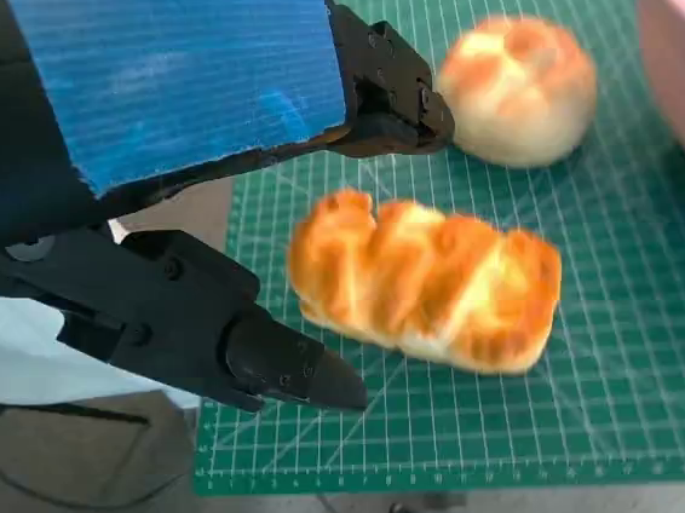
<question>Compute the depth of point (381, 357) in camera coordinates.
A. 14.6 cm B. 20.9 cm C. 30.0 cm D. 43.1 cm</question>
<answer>B</answer>
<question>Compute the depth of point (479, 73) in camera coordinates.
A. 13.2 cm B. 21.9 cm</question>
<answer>B</answer>
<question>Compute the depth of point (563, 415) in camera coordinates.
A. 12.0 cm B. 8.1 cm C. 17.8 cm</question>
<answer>C</answer>
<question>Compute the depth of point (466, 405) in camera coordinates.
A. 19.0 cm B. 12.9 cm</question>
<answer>A</answer>
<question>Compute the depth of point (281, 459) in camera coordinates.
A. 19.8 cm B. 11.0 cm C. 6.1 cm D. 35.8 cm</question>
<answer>A</answer>
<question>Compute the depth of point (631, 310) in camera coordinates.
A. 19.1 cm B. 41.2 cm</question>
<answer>A</answer>
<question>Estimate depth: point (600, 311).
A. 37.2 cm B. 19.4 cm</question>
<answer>B</answer>
